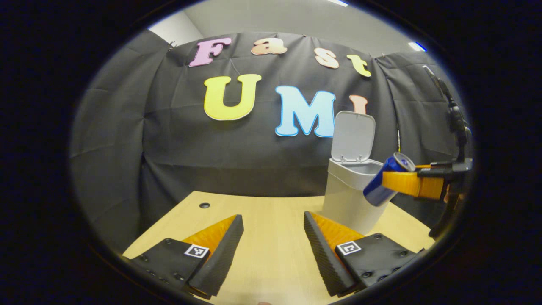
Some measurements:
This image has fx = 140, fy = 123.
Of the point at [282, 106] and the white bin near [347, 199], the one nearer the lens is the white bin near [347, 199].
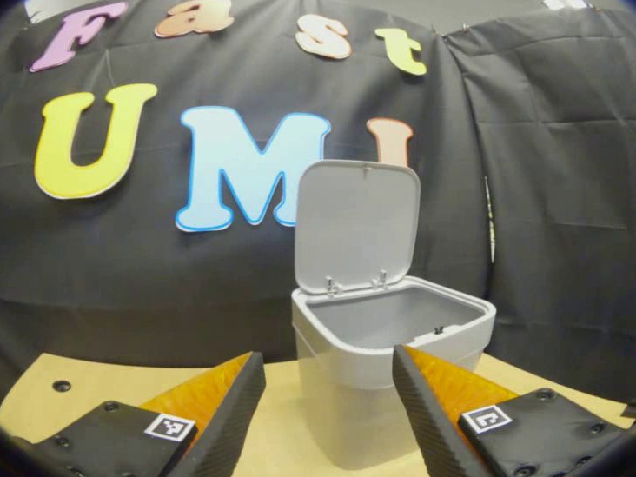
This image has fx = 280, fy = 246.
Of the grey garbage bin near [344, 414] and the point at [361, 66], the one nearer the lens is the grey garbage bin near [344, 414].
